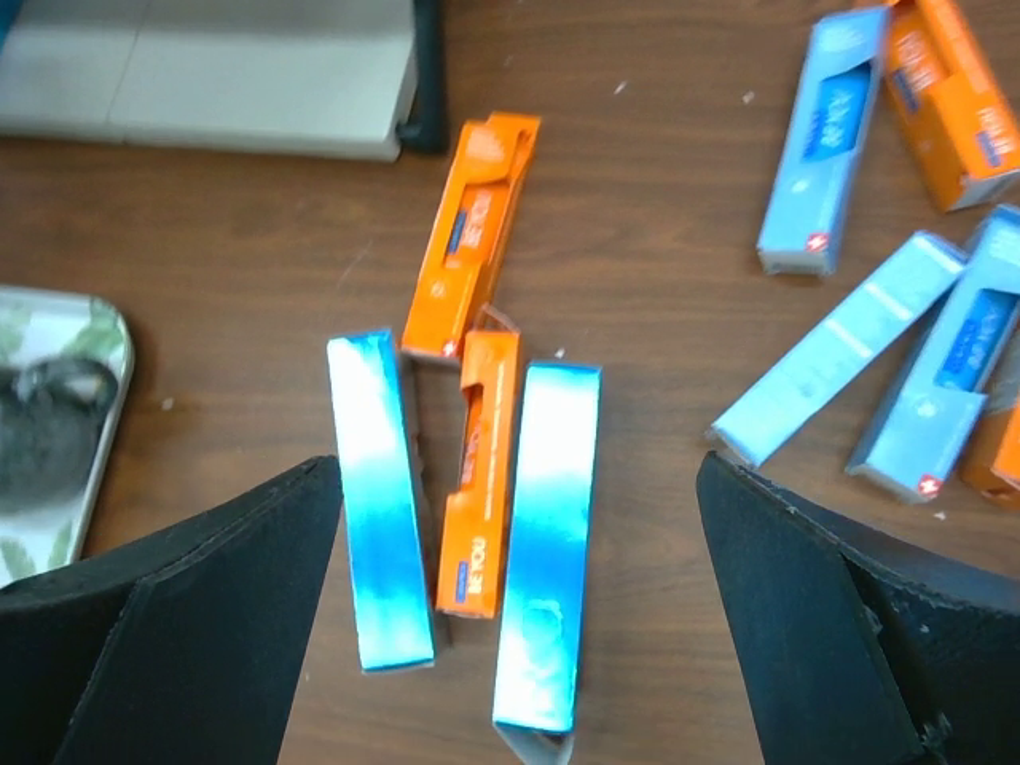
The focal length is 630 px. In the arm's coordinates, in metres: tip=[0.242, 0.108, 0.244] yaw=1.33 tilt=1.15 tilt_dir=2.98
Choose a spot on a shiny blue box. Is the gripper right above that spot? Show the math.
Shiny blue box: pixel (553, 486)
Going straight down, the gripper lands at: (579, 518)
Offset right in the image: about -0.012 m
Offset up in the image: about 0.017 m
Image right, in the arm's axes = (cos(yaw), sin(yaw)) = (cos(1.33), sin(1.33)) = (0.238, 0.971)
Image up, in the arm's axes = (-sin(yaw), cos(yaw)) = (-0.971, 0.238)
Move = offset right * image right + offset up * image up = -0.012 * (0.238, 0.971) + 0.017 * (-0.971, 0.238) = (-0.019, -0.008) m
Goal = tip + move = (0.242, 0.108) + (-0.019, -0.008) = (0.223, 0.100) m
Distance to move = sqrt((-0.019)^2 + (-0.008)^2) = 0.021 m
Lined up (within 0.02 m)? 0.021 >= 0.02, so no
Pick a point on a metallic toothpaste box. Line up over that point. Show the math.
Metallic toothpaste box: pixel (921, 270)
Going straight down, the gripper lands at: (579, 518)
Offset right in the image: about 0.187 m
Offset up in the image: about 0.130 m
Image right, in the arm's axes = (cos(yaw), sin(yaw)) = (cos(1.33), sin(1.33)) = (0.238, 0.971)
Image up, in the arm's axes = (-sin(yaw), cos(yaw)) = (-0.971, 0.238)
Move = offset right * image right + offset up * image up = 0.187 * (0.238, 0.971) + 0.130 * (-0.971, 0.238) = (-0.082, 0.213) m
Goal = tip + move = (0.242, 0.108) + (-0.082, 0.213) = (0.160, 0.321) m
Distance to move = sqrt((-0.082)^2 + 0.213^2) = 0.228 m
Lined up to begin with (within 0.02 m)? 0.228 >= 0.02, so no
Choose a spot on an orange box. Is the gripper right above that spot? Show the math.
Orange box: pixel (462, 263)
Going straight down, the gripper lands at: (579, 518)
Offset right in the image: about -0.070 m
Offset up in the image: about 0.158 m
Image right, in the arm's axes = (cos(yaw), sin(yaw)) = (cos(1.33), sin(1.33)) = (0.238, 0.971)
Image up, in the arm's axes = (-sin(yaw), cos(yaw)) = (-0.971, 0.238)
Move = offset right * image right + offset up * image up = -0.070 * (0.238, 0.971) + 0.158 * (-0.971, 0.238) = (-0.170, -0.030) m
Goal = tip + move = (0.242, 0.108) + (-0.170, -0.030) = (0.072, 0.078) m
Distance to move = sqrt((-0.170)^2 + (-0.030)^2) = 0.173 m
Lined up (within 0.02 m)? 0.173 >= 0.02, so no
